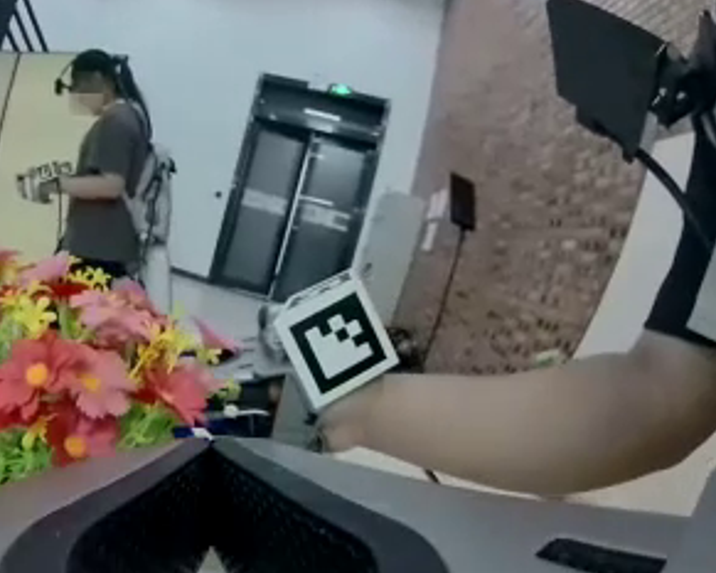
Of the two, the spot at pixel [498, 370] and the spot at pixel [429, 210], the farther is the spot at pixel [429, 210].
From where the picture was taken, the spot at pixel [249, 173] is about 5.11 metres away.
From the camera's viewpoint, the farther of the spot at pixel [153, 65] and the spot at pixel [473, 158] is the spot at pixel [153, 65].
